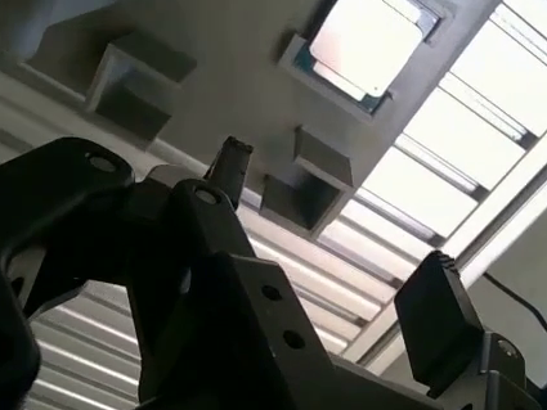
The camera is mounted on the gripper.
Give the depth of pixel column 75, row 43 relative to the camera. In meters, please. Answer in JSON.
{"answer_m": 0.263}
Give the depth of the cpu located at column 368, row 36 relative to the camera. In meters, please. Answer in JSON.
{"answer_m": 0.235}
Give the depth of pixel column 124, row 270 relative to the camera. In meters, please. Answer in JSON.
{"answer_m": 0.107}
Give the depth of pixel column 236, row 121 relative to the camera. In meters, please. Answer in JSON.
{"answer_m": 0.275}
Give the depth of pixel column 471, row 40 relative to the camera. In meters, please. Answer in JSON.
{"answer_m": 0.247}
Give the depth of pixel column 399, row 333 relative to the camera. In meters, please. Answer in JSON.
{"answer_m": 0.346}
